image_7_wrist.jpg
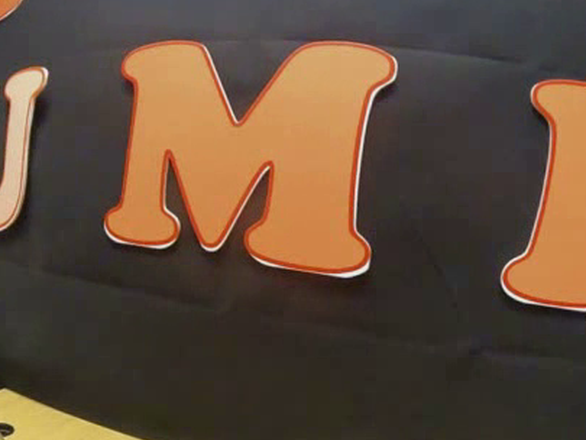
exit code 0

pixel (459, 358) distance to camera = 19.0 in.
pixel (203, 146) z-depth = 21.5 in.
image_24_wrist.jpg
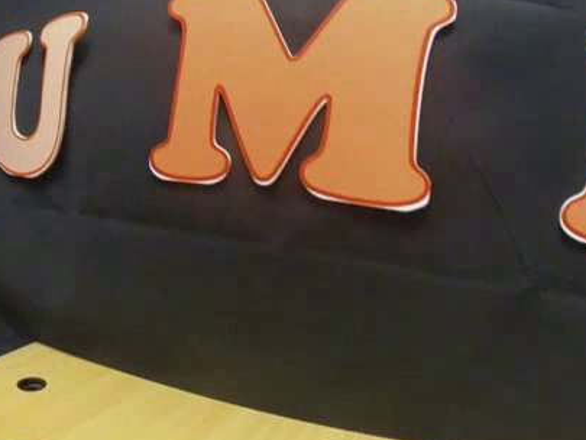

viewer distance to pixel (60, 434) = 19.9 in.
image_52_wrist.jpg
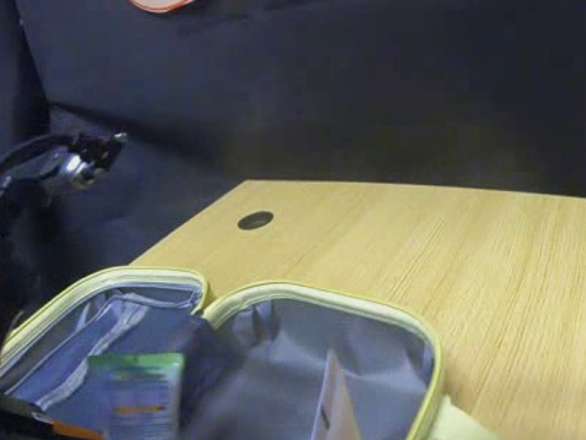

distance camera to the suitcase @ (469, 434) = 9.1 in.
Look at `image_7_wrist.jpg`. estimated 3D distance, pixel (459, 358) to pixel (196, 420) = 14.9 in.
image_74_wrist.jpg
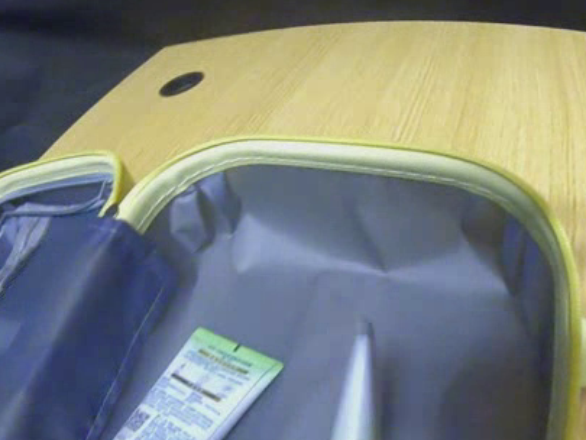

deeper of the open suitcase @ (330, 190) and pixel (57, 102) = Pixel (57, 102).
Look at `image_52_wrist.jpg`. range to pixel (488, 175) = 21.0 in.
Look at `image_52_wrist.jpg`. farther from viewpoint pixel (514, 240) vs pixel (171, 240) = Pixel (171, 240).
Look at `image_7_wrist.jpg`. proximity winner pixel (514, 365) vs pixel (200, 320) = Pixel (514, 365).
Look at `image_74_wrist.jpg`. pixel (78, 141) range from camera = 17.9 in.
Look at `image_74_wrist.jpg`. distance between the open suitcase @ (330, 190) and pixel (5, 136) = 25.6 in.
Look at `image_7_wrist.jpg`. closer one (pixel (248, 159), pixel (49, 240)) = Pixel (248, 159).
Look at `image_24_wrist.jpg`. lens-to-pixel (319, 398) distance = 22.9 in.
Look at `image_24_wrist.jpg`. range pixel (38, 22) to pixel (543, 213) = 32.5 in.
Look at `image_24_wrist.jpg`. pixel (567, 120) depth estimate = 16.8 in.
